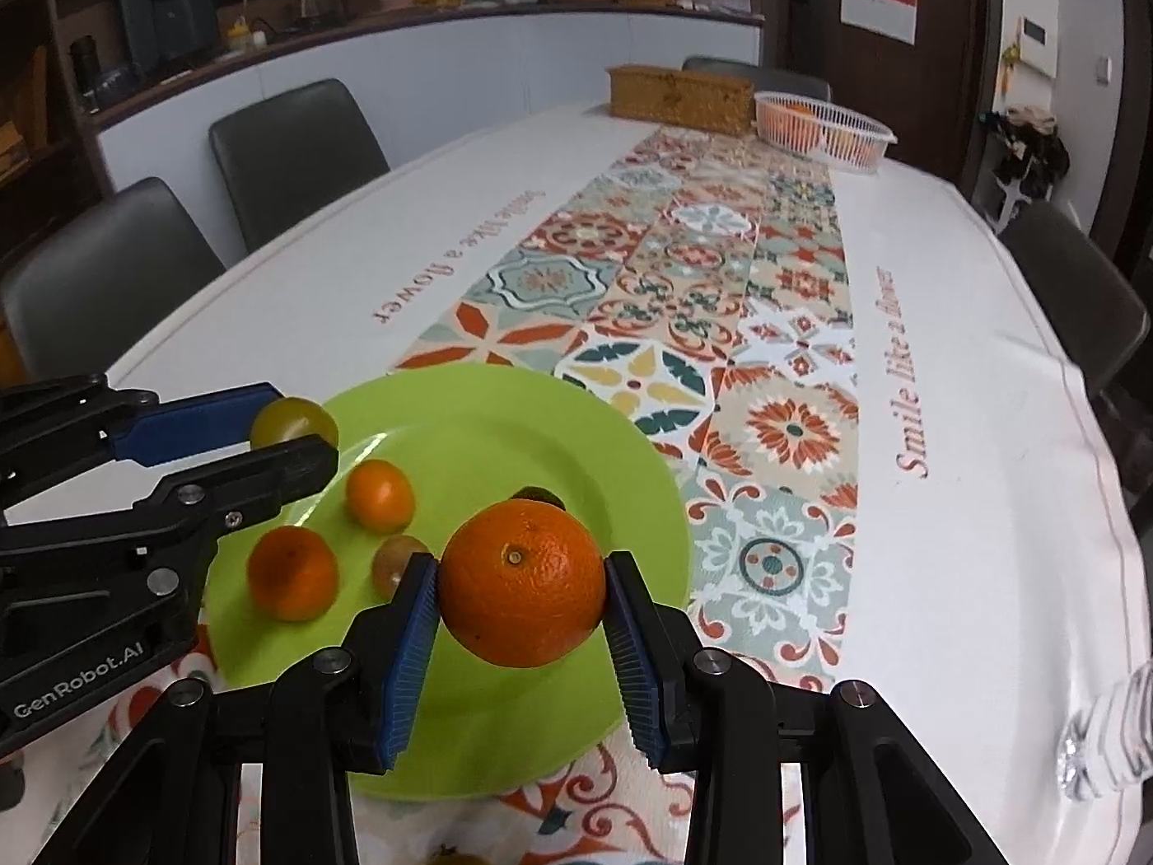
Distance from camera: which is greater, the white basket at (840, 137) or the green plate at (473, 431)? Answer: white basket
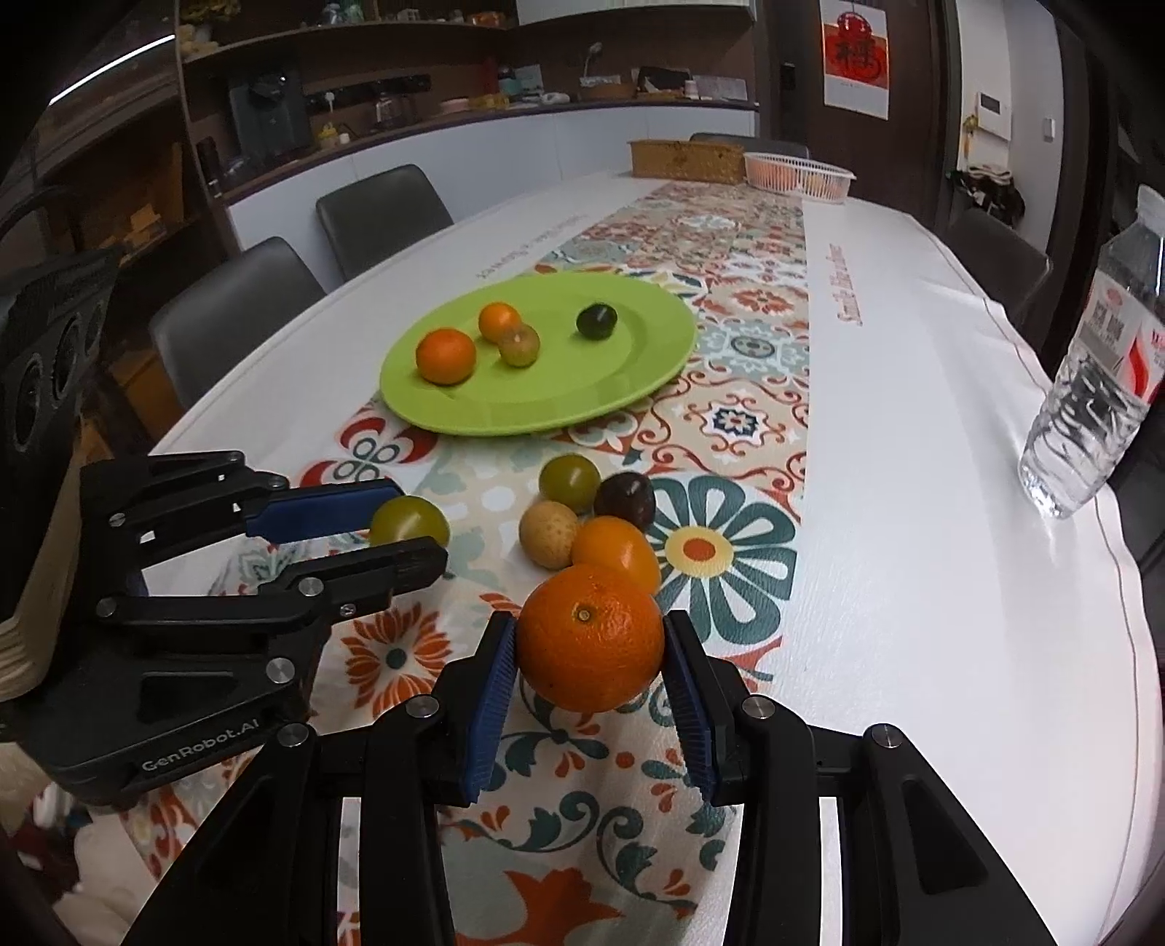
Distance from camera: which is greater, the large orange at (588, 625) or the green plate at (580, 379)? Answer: green plate
